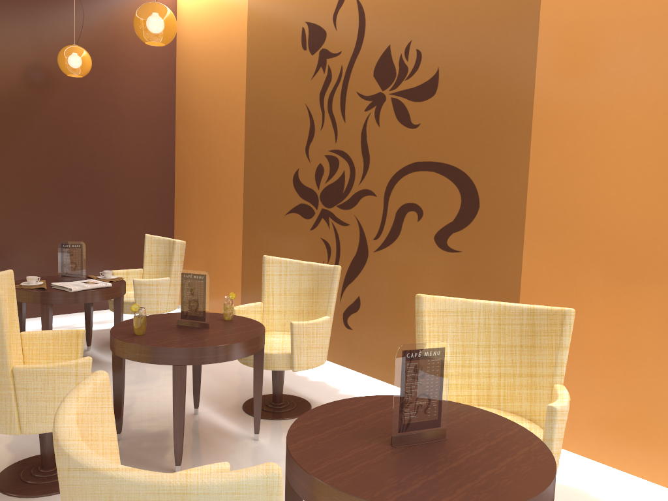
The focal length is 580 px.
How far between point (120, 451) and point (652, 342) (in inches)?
114

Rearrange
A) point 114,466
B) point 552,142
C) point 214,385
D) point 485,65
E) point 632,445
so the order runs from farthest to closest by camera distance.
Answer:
point 214,385, point 485,65, point 552,142, point 632,445, point 114,466

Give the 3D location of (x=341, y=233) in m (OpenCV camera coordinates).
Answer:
(0.06, -0.14, 4.64)

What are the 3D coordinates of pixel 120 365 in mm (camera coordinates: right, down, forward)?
(-1232, 664, 3337)

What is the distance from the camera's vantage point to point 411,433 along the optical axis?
6.28 feet

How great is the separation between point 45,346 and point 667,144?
3.40 m

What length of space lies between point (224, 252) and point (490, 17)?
11.8 feet

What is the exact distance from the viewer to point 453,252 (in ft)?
12.5

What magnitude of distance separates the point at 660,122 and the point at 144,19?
3.26 metres

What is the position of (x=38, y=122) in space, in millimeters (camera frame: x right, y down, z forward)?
(-2959, -1285, 5800)

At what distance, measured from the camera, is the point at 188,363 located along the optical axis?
9.72ft

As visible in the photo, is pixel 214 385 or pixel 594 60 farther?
pixel 214 385

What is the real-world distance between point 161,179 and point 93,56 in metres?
1.47

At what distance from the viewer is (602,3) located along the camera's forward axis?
9.93 feet

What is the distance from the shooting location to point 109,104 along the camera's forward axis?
20.5 feet

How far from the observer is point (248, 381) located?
4521 mm

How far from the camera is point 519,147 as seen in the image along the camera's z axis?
135 inches

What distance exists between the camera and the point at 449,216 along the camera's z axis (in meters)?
3.83

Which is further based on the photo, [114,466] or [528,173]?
[528,173]

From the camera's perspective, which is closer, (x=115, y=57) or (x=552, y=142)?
(x=552, y=142)

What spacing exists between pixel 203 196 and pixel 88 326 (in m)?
1.89

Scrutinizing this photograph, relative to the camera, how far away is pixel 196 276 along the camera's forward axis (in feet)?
11.0

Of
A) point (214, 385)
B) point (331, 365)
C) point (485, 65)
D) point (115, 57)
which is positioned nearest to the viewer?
point (485, 65)
